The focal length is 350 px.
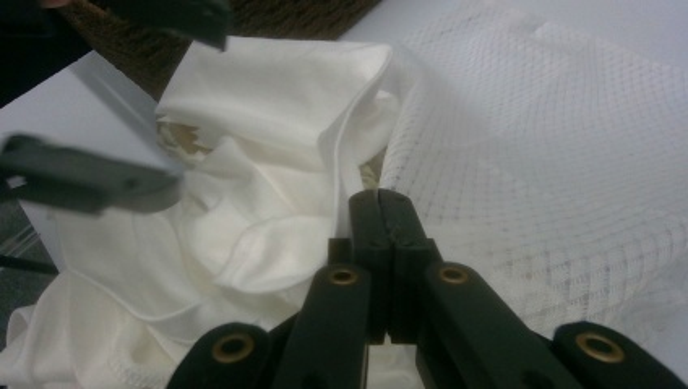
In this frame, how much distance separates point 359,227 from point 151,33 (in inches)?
8.69

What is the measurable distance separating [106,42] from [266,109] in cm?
15.7

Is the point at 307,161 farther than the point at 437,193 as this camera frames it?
No

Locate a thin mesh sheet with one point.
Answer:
(550,162)

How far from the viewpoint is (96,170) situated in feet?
0.347

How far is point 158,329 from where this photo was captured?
0.178 m

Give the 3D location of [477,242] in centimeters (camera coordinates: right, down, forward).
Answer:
(7.6, 2.7, 20.0)

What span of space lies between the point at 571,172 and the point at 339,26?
0.236m

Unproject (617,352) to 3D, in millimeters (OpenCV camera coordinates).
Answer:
(41, 24, 52)

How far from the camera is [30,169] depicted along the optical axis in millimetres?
97

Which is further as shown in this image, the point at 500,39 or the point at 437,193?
the point at 500,39

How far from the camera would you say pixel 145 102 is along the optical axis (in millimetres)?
349

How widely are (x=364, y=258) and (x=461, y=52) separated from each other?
0.278 meters

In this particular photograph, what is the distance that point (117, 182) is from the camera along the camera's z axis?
0.353 ft

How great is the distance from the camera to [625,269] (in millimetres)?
185

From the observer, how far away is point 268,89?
18.2 centimetres

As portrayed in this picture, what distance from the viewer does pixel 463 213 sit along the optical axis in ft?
0.703

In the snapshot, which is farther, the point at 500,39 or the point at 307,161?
the point at 500,39
